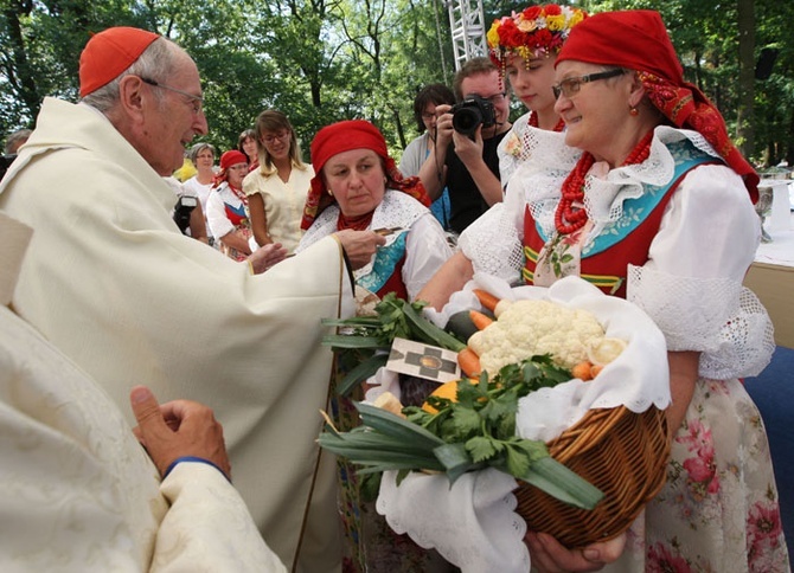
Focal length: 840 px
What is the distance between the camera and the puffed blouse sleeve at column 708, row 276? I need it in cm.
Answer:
Somewhere near 130.6 cm.
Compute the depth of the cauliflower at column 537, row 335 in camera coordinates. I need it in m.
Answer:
About 1.262 m from the camera.
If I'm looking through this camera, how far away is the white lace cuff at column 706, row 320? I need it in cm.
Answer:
Close to 130.2 cm.
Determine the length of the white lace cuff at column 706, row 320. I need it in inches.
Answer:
Around 10.2 in, longest side.
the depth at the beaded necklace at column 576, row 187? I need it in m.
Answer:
Looks like 1.576 m.
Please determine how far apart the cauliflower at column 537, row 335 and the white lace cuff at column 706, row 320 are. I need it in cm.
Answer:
It's about 27.3 cm.
